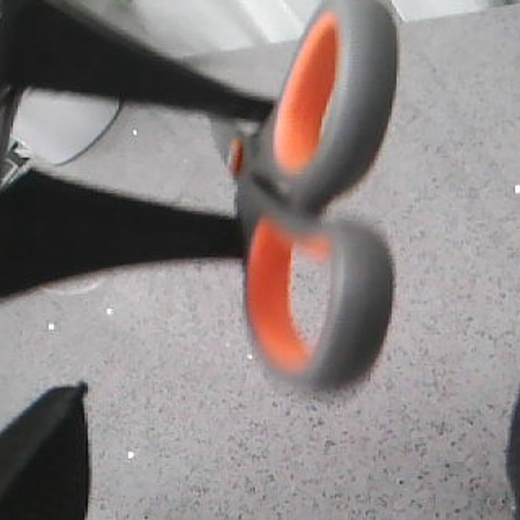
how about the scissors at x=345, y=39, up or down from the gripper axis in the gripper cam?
up
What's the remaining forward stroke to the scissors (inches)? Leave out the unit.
2.6
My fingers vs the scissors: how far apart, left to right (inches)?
0.4 to the right
